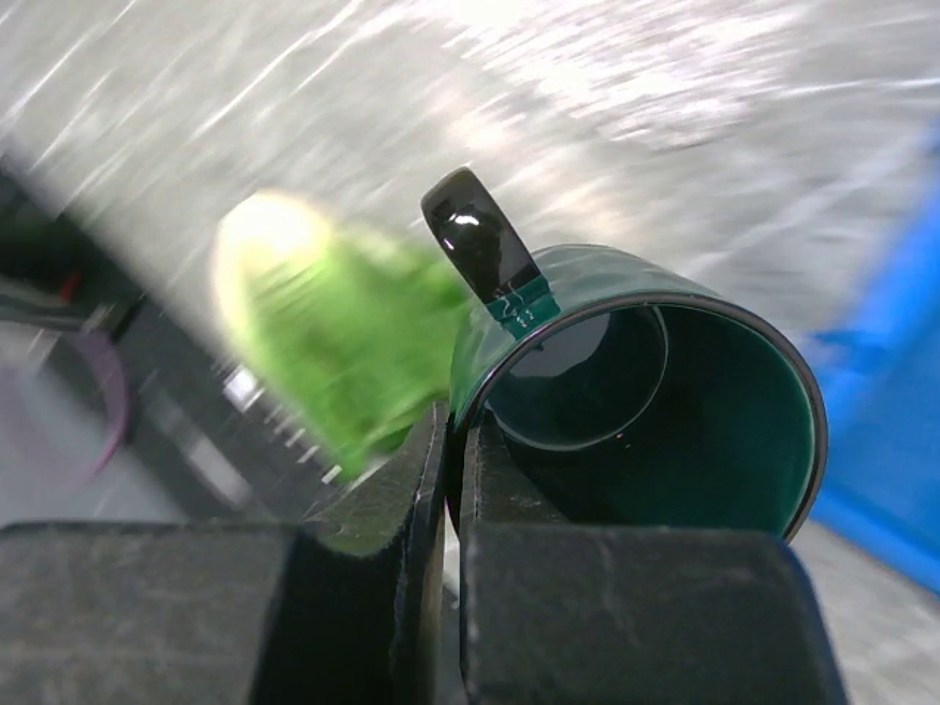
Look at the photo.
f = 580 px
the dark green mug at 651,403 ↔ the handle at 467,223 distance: 4 inches.
